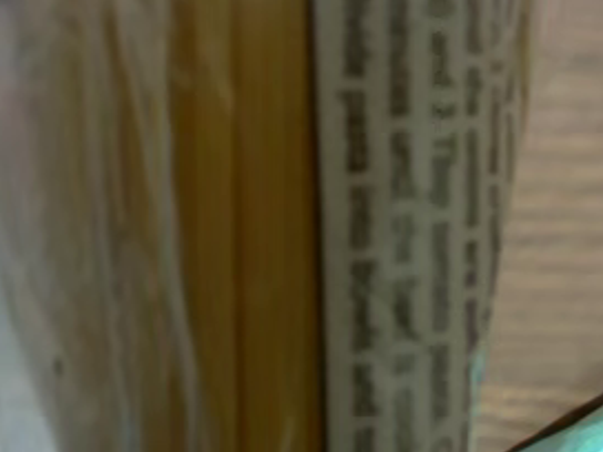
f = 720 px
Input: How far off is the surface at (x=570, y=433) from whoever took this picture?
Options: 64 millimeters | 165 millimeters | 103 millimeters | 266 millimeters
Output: 266 millimeters
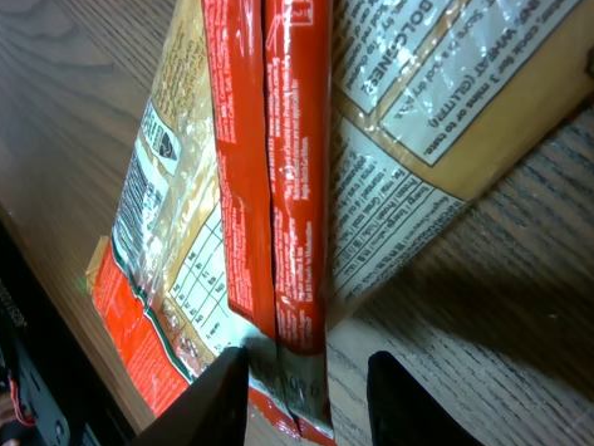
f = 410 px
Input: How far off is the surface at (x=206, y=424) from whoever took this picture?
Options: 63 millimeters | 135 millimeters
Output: 63 millimeters
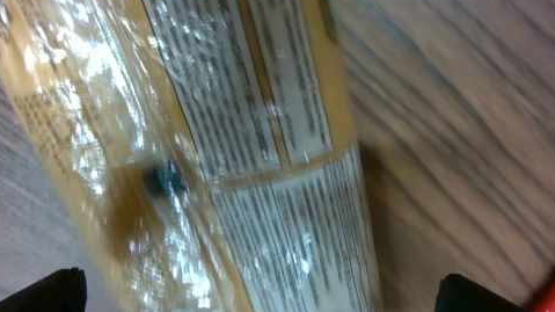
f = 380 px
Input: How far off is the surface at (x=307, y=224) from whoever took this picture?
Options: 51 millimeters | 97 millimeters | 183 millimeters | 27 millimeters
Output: 97 millimeters
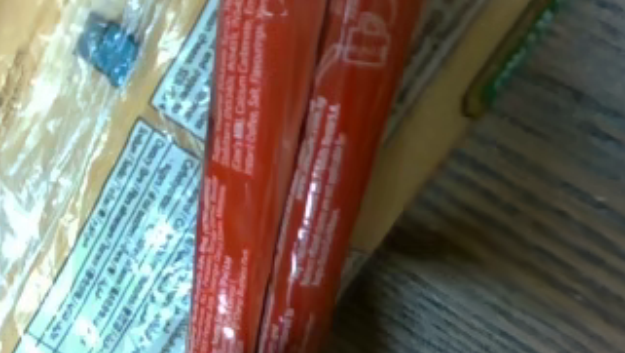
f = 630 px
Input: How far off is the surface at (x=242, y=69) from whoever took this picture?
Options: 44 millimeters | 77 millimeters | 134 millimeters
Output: 77 millimeters
